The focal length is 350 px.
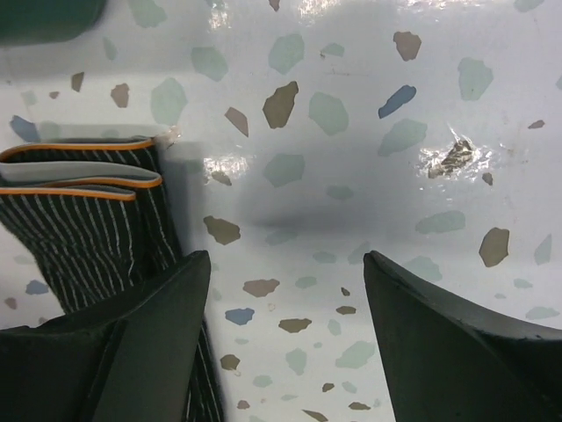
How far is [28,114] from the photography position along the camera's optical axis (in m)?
0.163

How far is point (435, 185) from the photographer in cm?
14.7

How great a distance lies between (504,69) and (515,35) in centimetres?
1.1

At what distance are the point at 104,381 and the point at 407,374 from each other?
7.6 cm

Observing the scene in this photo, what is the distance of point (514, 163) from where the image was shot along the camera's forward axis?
0.137 m

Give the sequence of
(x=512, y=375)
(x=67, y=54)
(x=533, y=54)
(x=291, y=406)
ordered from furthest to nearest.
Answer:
(x=291, y=406) → (x=67, y=54) → (x=533, y=54) → (x=512, y=375)

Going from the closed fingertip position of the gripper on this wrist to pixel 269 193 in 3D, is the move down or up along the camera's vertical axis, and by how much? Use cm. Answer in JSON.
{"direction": "up", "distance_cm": 2.8}

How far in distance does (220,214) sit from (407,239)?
0.296 ft

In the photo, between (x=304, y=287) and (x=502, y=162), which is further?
(x=304, y=287)

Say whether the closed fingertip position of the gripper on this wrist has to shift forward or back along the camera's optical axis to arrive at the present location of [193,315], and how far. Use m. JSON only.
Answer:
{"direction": "back", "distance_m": 0.024}

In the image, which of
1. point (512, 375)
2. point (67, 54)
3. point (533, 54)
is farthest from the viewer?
point (67, 54)

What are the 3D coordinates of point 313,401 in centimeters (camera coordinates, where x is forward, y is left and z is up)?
(22.4, -1.6, -12.0)

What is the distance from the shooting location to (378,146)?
143 mm

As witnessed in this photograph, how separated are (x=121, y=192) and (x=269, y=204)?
64mm

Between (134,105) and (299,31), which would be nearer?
(299,31)

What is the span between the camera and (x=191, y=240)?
0.594 feet

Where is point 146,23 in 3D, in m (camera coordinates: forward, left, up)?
(0.136, 0.056, 0.077)

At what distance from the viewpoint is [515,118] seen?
0.130 meters

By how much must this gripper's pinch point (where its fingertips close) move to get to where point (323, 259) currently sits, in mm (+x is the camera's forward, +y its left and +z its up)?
(23, -19, -4)

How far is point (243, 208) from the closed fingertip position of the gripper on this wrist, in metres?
0.034

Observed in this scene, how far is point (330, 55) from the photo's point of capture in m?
0.131

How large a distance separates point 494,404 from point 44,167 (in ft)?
0.567

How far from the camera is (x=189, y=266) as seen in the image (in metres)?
0.121

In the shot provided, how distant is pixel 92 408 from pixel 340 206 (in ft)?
0.389

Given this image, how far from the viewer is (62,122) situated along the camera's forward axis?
0.531 ft

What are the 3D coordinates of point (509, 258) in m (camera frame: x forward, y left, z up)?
(0.156, -0.101, -0.019)

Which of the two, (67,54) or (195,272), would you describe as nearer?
(195,272)
